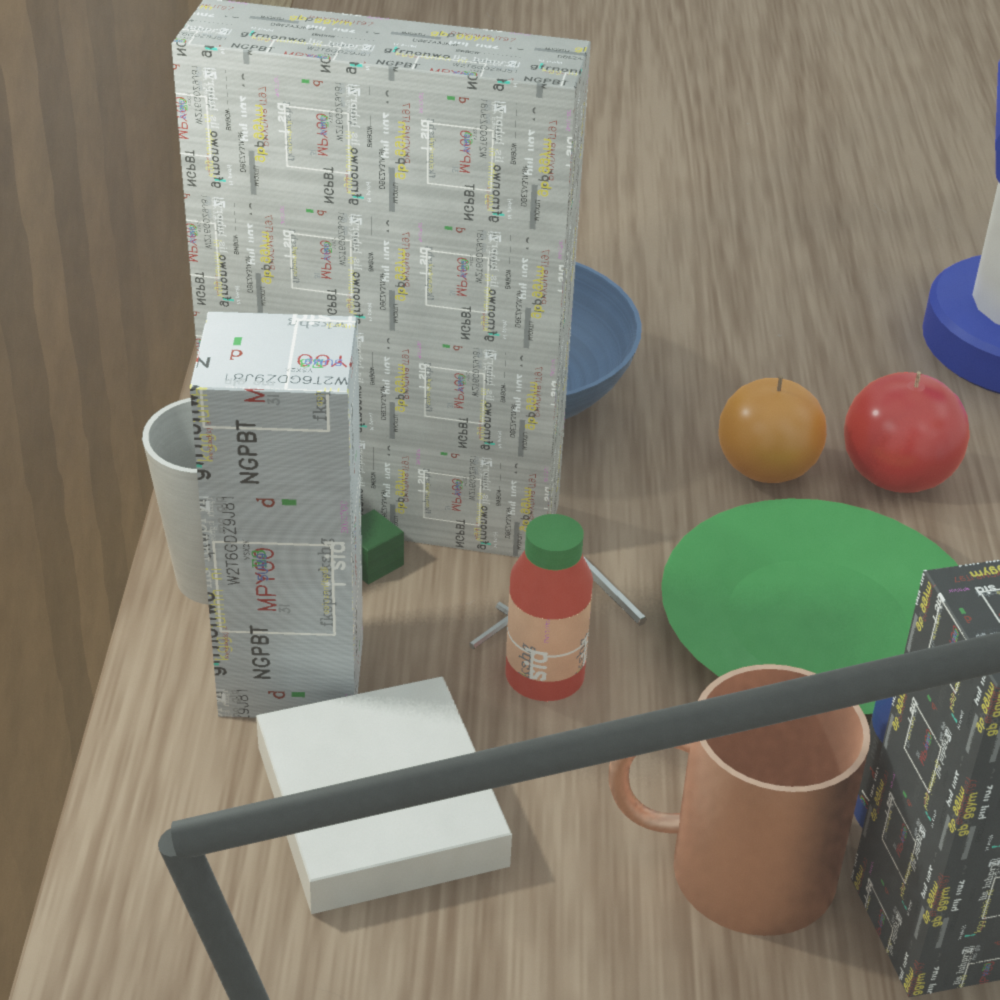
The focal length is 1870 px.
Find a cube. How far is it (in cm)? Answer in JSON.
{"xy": [380, 546], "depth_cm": 106.8}
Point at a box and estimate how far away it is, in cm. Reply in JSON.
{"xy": [391, 838], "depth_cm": 90.0}
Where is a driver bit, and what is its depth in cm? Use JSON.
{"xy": [617, 596], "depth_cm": 107.1}
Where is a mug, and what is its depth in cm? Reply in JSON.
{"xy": [757, 828], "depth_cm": 84.8}
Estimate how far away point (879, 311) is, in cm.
132.3
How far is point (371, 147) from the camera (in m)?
0.948
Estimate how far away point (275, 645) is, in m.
0.960
